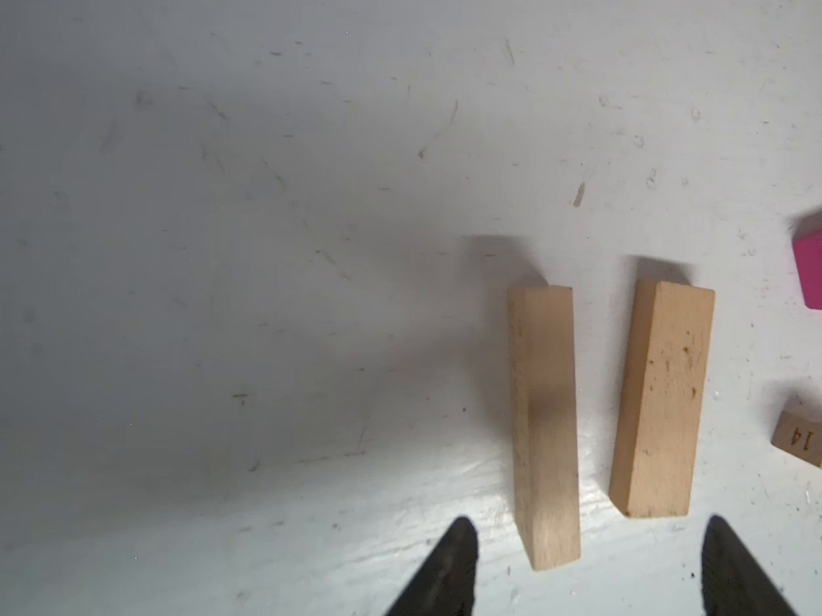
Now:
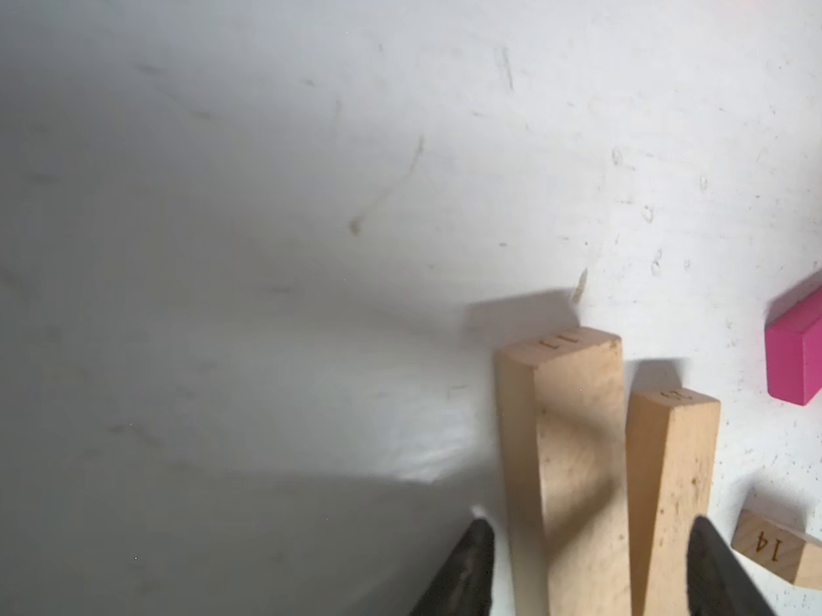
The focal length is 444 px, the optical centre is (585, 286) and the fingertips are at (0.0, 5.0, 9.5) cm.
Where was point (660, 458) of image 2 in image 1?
[649, 320]
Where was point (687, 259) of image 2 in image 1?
[684, 177]
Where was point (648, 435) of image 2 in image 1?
[643, 307]
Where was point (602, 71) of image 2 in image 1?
[584, 41]
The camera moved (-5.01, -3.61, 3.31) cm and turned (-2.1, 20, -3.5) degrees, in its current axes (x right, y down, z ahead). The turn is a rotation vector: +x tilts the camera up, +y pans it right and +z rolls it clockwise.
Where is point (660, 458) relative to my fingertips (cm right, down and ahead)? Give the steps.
Same point in image 1: (649, 320)
Lens distortion: small
Without the rotation = (649, 320) rotated by (2.1, -20, 3.5) degrees = (491, 303)
Parallax in x = 491 − 660 = -169 px
Pixels from centre = 491 − 585 = -94 px
Depth = (focal length × move right − pixels from centre × move ahead) / parallax = (444 × (-5.01) − (-94) × 3.31) / (-169) = (-2224.44 − (-311.14)) / (-169) = -1913.3 / (-169) = 11.3 cm
Right of the camera ≈ 1.9 cm
Down from the camera ≈ 4.1 cm
From the fingertips = (right, down, depth) − fingertips = (1.9, 4.1, 11.3) − (0.0, 5.0, 9.5) = (1.9, -0.9, 1.8) cm
Between the fingers? no
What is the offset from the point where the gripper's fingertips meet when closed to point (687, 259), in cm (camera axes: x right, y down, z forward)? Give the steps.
Same point in image 1: (684, 177)
Lens distortion: small
Without the rotation = (684, 177) rotated by (2.1, -20, 3.5) degrees = (534, 163)
Parallax in x = 534 − 687 = -153 px
Pixels from centre = 534 − 585 = -51 px
Depth = (focal length × move right − pixels from centre × move ahead) / parallax = (444 × (-5.01) − (-51) × 3.31) / (-153) = (-2224.44 − (-168.81)) / (-153) = -2055.63 / (-153) = 13.4 cm
Right of the camera = (x − centre x) × depth / focal length = (687 − 585) × 13.4 / 444 = 3.1 cm
Down from the camera = (y − centre y) × depth / focal length = (259 − 286) × 13.4 / 444 = -0.8 cm
From the fingertips = (right, down, depth) − fingertips = (3.1, -0.8, 13.4) − (0.0, 5.0, 9.5) = (3.1, -5.8, 3.9) cm
Between the fingers? no
